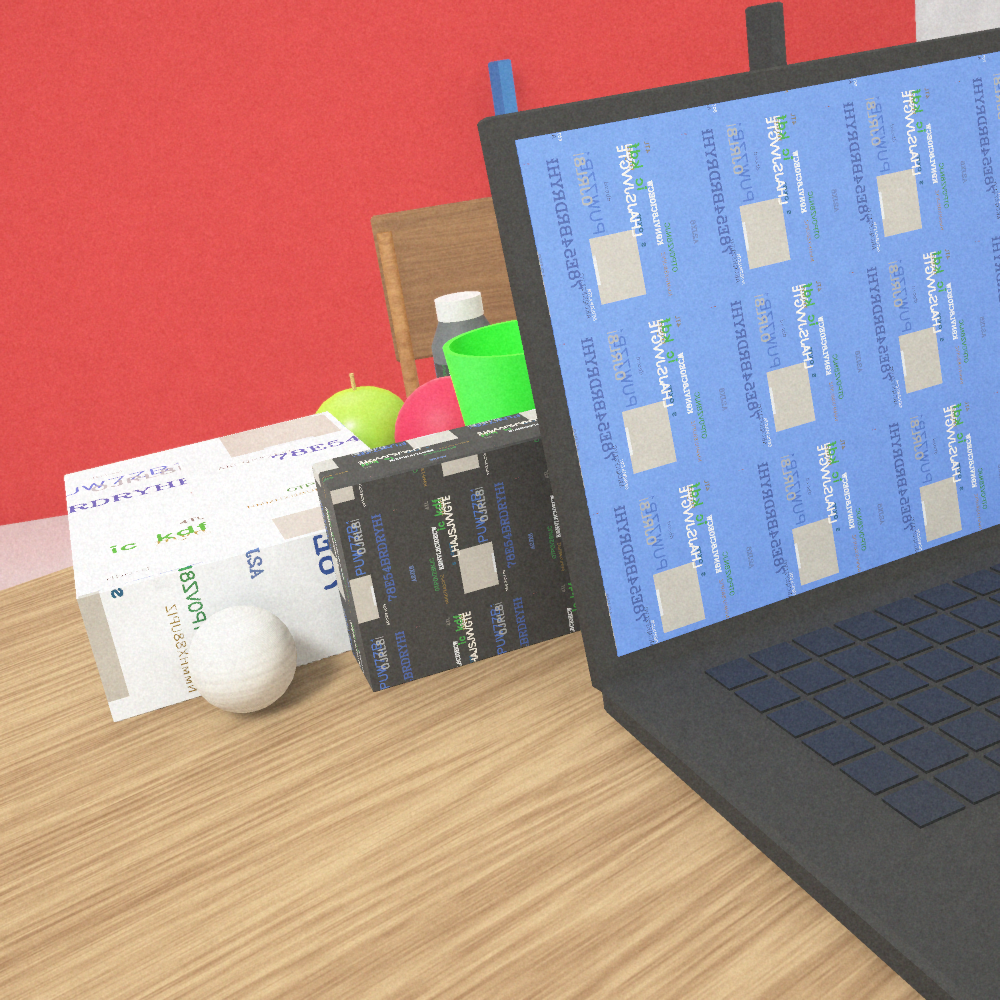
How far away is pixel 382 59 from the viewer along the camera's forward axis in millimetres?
3200

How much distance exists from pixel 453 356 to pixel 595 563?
6.42 inches

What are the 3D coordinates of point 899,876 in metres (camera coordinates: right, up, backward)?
(0.105, -0.099, -0.310)

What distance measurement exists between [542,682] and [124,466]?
0.294m

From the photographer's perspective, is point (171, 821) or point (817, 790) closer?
point (817, 790)

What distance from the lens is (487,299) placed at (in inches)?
85.33

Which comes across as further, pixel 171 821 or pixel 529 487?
pixel 529 487

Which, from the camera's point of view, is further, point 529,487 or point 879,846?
point 529,487

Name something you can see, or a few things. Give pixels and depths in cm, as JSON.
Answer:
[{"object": "box", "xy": [203, 553], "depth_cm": 48.8}]

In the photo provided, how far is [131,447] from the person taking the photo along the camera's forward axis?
11.562 feet

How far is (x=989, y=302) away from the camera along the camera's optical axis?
47.0 cm

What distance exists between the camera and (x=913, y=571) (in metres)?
0.473

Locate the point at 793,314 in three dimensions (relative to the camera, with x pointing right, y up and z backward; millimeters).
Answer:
(109, 69, -437)

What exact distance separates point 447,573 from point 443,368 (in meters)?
0.305

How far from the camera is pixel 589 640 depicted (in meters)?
0.425

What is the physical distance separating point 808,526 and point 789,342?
0.071 metres

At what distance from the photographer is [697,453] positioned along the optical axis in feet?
1.409

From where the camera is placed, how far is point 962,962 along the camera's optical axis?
0.279 m
